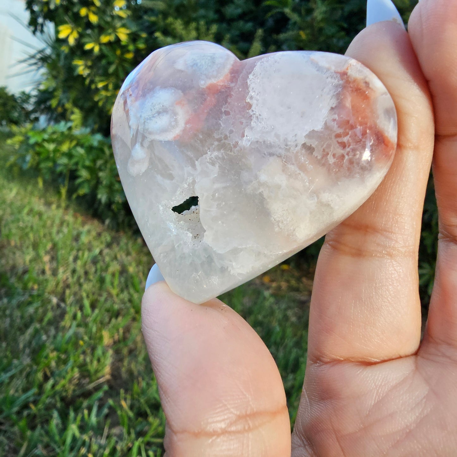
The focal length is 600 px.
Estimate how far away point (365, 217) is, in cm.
12.7
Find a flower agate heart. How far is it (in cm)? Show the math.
Position in the image: (246, 156)
Endpoints: (127, 199), (392, 105)
Size in pixels = sqrt((392 - 127)^2 + (199 - 105)^2) = 281 px
Actual size ≈ 5.3 cm
Depth = focal length * actual size / size in pixels = 600 * 5.3 / 281 = 11.3 cm
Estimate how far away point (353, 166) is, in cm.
11.1
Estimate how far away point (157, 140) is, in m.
0.115
